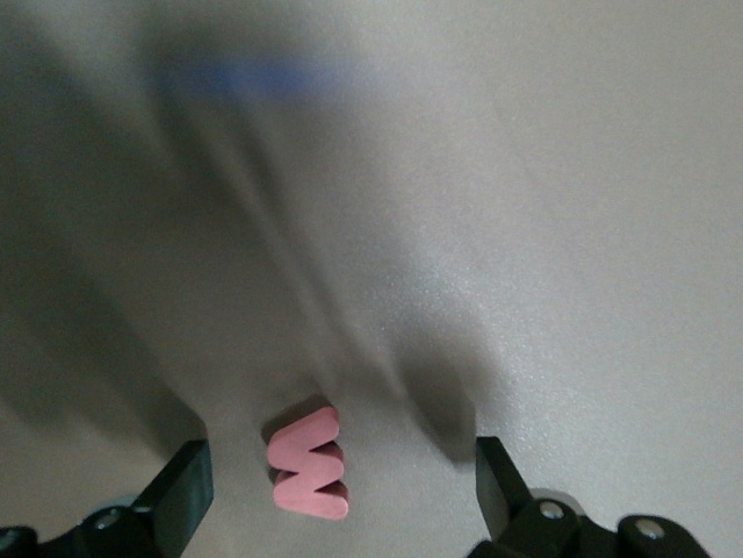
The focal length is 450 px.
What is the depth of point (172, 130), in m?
0.140
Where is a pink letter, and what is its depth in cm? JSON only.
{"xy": [310, 462], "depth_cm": 14.7}
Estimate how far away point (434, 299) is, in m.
0.150
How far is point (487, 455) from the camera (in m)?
0.134
